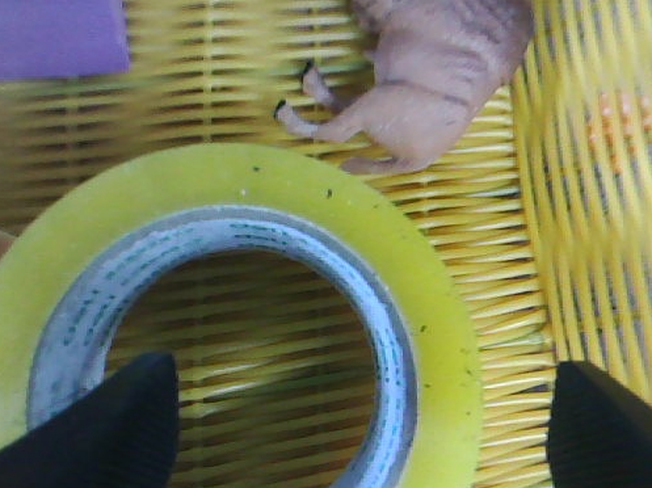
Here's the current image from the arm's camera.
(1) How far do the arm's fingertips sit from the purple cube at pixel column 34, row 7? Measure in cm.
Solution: 11.8 cm.
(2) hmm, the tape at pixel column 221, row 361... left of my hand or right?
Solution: left
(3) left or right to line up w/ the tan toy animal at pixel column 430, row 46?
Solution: Pretty sure it's right.
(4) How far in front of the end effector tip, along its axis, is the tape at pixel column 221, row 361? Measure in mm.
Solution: Looks like 65 mm.
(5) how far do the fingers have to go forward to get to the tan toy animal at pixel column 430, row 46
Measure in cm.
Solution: Around 9.5 cm forward.
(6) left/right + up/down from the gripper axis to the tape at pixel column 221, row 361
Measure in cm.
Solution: The alignment correction needed for the tape at pixel column 221, row 361 in the gripper's frame is 4.6 cm to the left and 2.6 cm down.
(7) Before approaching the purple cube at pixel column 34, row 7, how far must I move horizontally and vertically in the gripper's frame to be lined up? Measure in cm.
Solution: Move the gripper 7.7 cm to the left and 7.0 cm up.
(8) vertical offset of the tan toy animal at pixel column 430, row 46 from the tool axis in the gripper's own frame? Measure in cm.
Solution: It's 6.0 cm up in the gripper's frame.
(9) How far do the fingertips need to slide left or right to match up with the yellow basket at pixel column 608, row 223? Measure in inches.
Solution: Close to 2.6 in to the right.
